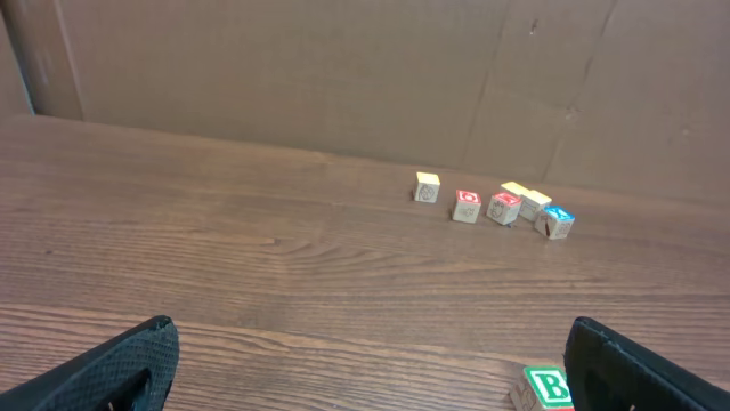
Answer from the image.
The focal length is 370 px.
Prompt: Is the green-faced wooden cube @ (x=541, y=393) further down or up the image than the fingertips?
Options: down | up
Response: down

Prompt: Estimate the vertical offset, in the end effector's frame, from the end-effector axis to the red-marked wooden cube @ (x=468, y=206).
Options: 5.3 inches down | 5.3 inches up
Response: 5.3 inches down

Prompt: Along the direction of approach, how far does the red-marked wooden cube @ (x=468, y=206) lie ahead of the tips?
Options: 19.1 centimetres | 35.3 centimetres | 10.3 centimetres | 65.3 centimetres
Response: 35.3 centimetres

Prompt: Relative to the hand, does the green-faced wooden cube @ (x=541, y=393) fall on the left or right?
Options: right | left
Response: right

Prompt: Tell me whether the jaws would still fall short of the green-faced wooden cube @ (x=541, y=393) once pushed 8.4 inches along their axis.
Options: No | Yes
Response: No

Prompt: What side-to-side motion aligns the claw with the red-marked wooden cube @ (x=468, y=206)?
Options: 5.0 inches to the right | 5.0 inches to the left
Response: 5.0 inches to the right

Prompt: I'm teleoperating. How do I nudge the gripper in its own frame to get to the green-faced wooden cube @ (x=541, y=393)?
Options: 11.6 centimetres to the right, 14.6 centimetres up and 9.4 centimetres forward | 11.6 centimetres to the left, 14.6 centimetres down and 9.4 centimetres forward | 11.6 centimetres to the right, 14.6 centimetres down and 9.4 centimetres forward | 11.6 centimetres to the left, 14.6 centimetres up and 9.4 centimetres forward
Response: 11.6 centimetres to the right, 14.6 centimetres down and 9.4 centimetres forward

